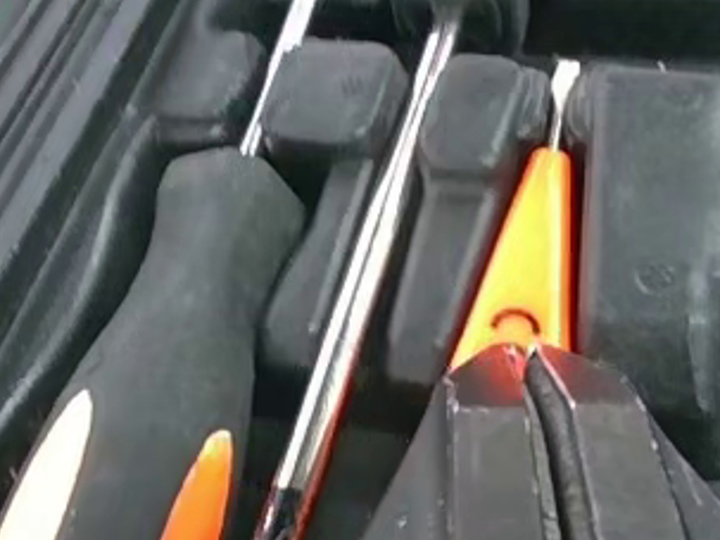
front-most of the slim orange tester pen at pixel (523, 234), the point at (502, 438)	The point at (502, 438).
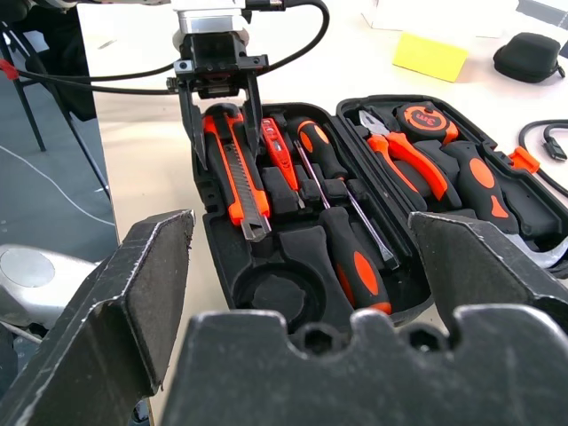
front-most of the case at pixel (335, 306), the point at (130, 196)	The case at pixel (335, 306).
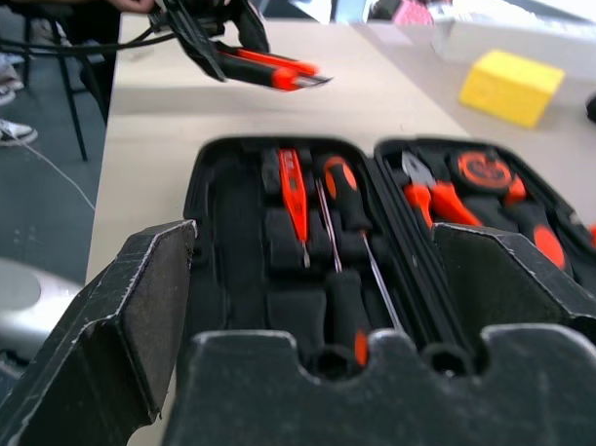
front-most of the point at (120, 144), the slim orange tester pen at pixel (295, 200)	The slim orange tester pen at pixel (295, 200).
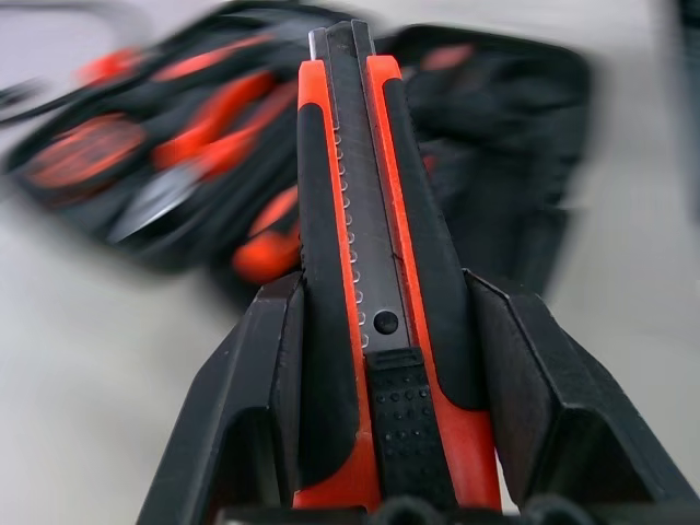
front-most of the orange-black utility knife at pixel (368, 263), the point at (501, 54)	The orange-black utility knife at pixel (368, 263).
